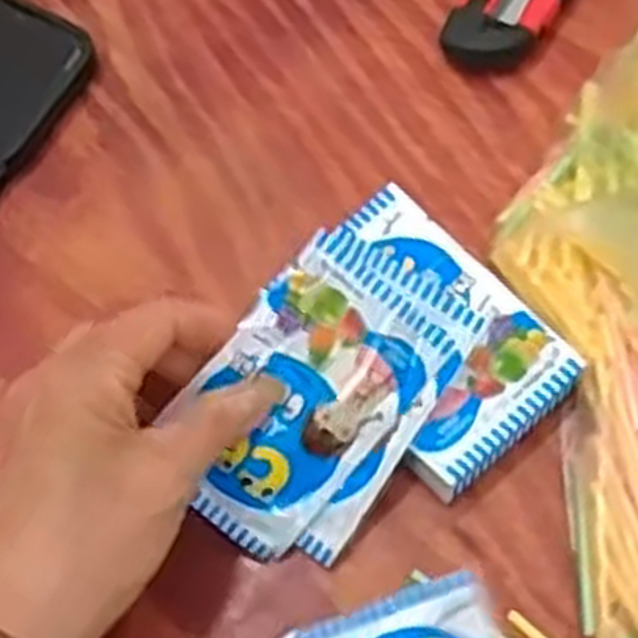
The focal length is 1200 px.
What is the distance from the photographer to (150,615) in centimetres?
43.3

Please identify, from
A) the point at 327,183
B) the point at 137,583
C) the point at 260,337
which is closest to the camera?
the point at 137,583

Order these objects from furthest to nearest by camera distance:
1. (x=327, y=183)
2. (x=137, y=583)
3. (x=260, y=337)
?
(x=327, y=183) > (x=260, y=337) > (x=137, y=583)

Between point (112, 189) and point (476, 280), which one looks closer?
point (476, 280)

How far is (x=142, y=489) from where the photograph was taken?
1.215 feet

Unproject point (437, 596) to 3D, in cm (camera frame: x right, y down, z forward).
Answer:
(3.9, 9.1, 38.8)

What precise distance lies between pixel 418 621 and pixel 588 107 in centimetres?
21.4

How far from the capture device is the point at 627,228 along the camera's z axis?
428 mm

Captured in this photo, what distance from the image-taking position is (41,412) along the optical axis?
14.51 inches

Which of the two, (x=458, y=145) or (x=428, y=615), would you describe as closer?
(x=428, y=615)

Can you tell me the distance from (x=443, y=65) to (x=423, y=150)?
4.4 centimetres

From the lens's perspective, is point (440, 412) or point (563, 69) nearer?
point (440, 412)

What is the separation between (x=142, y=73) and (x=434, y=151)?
5.21 inches

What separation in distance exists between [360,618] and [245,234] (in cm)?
17.2

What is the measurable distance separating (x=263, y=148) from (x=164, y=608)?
193 mm

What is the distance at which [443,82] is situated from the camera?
0.517m

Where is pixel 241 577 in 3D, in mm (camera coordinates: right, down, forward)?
(-28, 94, 434)

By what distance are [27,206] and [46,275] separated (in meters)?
0.032

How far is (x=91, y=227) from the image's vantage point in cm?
49.4

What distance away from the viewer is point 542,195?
18.44 inches

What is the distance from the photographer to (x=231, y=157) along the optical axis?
19.90 inches

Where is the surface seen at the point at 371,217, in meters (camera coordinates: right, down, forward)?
(0.020, -0.039, 0.461)

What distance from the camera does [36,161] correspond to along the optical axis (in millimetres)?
506
